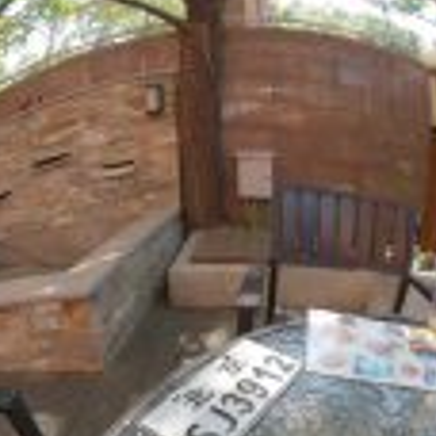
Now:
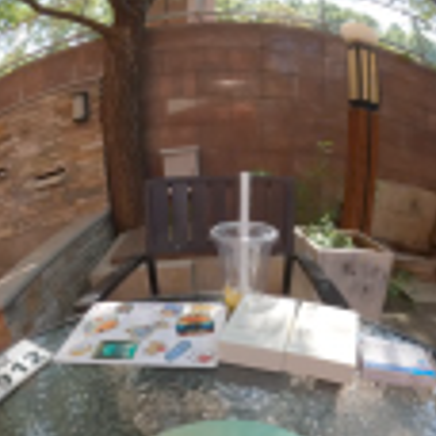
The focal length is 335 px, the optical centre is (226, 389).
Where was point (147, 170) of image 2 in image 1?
[221, 171]
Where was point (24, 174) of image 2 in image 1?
[90, 161]
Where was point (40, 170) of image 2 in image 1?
[108, 159]
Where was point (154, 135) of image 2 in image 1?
[228, 136]
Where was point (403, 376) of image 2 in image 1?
out of view
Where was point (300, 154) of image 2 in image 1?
[371, 170]
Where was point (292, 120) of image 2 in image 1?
[364, 135]
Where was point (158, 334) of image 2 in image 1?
[401, 355]
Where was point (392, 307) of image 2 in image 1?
out of view
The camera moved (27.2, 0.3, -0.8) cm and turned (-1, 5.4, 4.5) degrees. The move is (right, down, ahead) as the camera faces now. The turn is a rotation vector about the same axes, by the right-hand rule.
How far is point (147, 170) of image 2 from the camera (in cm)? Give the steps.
Match in image 1: (221, 171)
Lens distortion: too large to triangulate
Estimated depth ≈ 255.8 cm
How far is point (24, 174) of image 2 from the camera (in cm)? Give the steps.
Match in image 1: (90, 161)
Lens distortion: too large to triangulate
Estimated depth ≈ 220.1 cm
